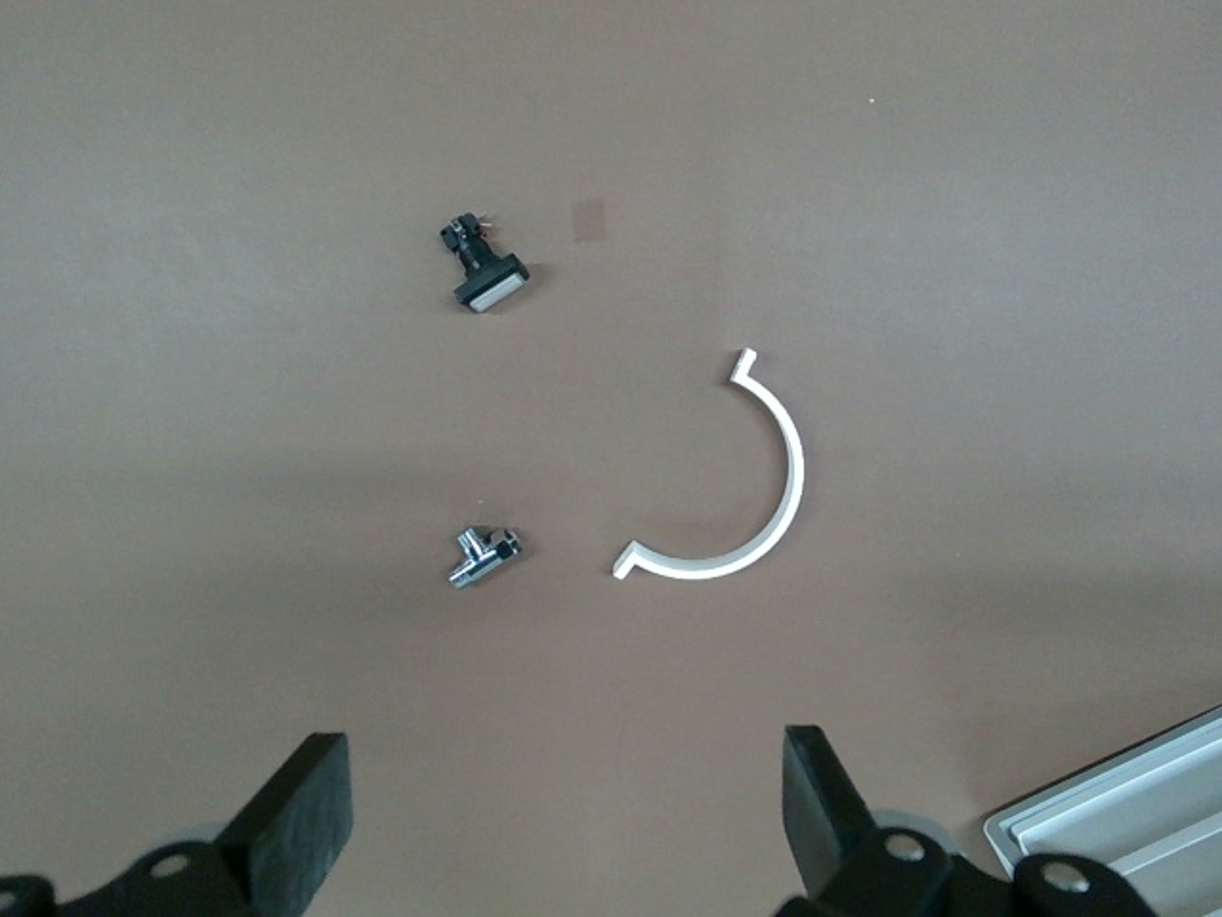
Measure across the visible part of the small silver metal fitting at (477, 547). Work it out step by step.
Real size ≈ 3.6 cm
Opposite edges: (466, 529), (491, 570)
Apparent size = √((491 − 466)² + (570 − 529)²) = 48 px
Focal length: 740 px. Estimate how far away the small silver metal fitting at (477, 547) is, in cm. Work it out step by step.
Depth = focal length × real size / apparent size = 740 × 3.6 / 48 = 55.5 cm
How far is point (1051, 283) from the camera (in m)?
0.53
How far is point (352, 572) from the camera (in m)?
0.58
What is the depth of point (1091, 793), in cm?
56.2
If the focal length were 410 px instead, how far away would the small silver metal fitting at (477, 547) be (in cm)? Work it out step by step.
Depth = focal length × real size / apparent size = 410 × 3.6 / 48 = 30.8 cm
